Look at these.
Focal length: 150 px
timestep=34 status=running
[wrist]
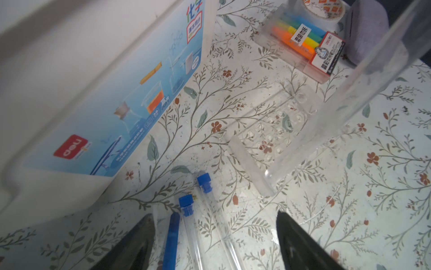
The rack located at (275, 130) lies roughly 0.166 m from the fingertips.
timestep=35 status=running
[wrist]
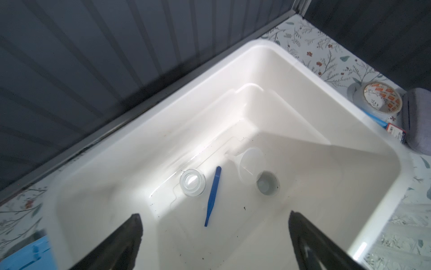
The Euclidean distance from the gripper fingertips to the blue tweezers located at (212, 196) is 0.218 m.
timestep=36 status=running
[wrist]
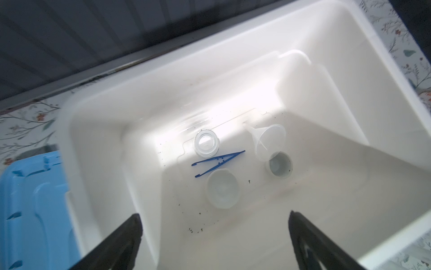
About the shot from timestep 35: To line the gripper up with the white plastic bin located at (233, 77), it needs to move 0.030 m right.
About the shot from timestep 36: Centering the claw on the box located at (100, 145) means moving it 0.119 m left and 0.007 m up.
